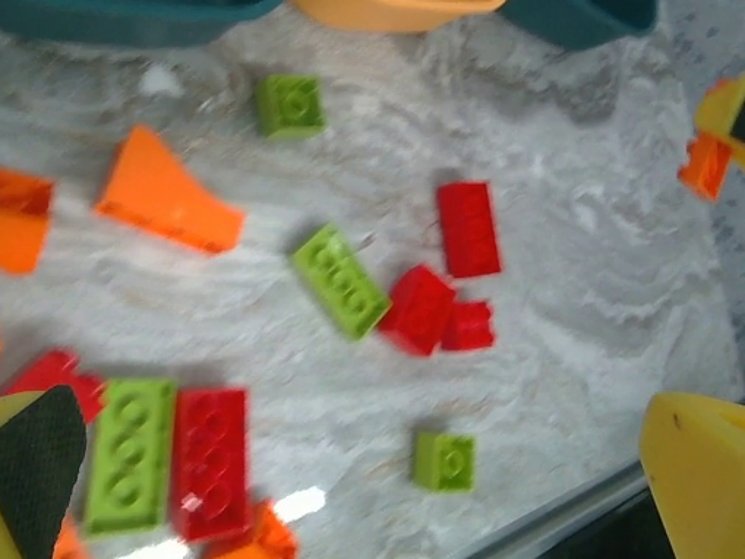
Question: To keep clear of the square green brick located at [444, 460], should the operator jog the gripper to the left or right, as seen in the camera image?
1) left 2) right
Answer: 1

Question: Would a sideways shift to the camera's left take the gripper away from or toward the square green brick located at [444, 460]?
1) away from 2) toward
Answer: 1

